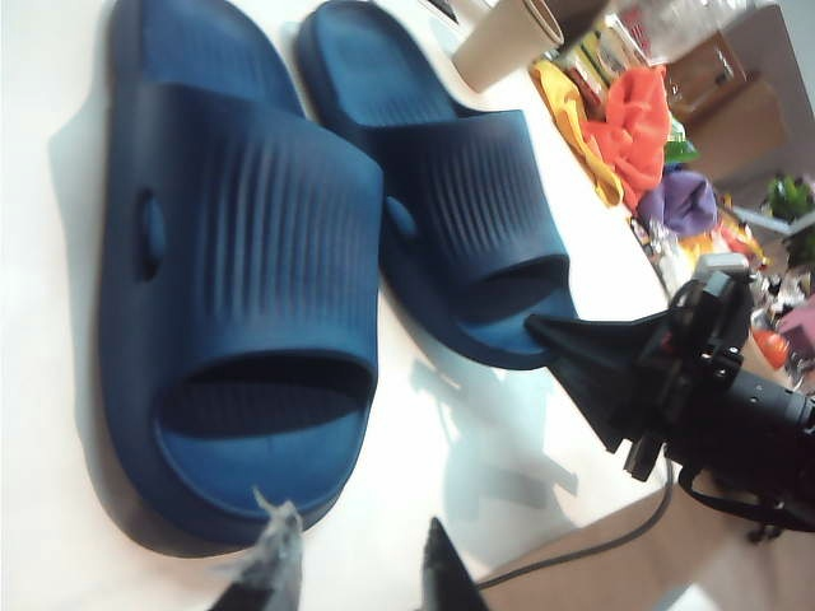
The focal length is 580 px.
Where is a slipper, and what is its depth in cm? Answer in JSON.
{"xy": [238, 311], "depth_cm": 19.0}
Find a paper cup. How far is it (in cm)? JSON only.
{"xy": [518, 31], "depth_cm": 57.8}
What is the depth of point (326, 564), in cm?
23.1
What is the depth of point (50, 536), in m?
0.167
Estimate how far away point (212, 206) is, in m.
0.199
